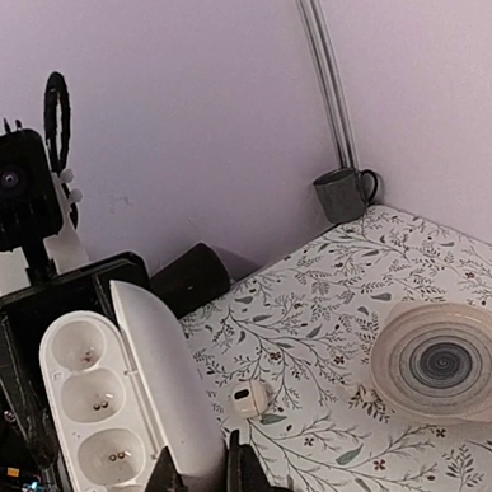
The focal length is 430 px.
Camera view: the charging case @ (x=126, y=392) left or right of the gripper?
Hmm, left.

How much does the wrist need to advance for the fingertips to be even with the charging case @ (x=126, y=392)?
Close to 1.4 centimetres.

